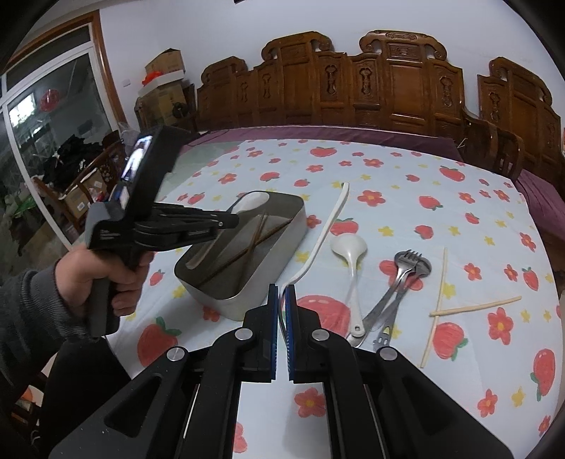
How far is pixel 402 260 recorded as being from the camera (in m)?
0.26

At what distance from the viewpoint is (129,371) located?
0.21 meters

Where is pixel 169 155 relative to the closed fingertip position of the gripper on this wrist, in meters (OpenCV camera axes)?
(-0.090, -0.103, 0.019)

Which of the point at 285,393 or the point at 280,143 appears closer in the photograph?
the point at 285,393

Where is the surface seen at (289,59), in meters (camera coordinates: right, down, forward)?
(0.050, -1.191, 1.091)

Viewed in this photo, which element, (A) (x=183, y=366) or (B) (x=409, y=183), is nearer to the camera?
(A) (x=183, y=366)

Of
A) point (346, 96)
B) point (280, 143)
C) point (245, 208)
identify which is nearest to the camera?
point (245, 208)

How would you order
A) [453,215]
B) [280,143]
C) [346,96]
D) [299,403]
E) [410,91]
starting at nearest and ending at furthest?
[299,403] → [453,215] → [280,143] → [410,91] → [346,96]

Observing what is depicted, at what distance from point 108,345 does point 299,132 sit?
4.093 ft

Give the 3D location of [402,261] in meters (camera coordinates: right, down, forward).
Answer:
(0.164, 0.031, 0.261)

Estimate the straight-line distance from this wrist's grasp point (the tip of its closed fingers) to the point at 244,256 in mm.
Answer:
221

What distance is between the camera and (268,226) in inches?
15.20

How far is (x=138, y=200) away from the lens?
14.1 cm

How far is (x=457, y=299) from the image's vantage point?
21.0 centimetres

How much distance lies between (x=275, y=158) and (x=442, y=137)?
98.4cm

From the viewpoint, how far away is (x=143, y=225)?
0.14m

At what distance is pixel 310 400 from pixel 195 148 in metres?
1.09

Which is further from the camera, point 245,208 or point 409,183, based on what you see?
point 409,183

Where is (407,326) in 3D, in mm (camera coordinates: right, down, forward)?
(148, 104, 209)

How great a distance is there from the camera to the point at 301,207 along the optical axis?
1.133 feet

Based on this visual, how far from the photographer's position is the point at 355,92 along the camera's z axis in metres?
1.02

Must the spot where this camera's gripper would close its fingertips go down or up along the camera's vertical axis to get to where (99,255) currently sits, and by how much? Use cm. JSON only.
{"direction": "up", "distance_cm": 2.2}

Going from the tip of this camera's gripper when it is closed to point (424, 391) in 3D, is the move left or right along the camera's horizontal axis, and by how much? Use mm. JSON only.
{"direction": "right", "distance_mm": 43}

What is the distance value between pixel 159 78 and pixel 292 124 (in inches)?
51.93

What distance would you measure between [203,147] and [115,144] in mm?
657

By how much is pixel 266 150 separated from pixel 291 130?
2.072ft

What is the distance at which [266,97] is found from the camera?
4.366ft
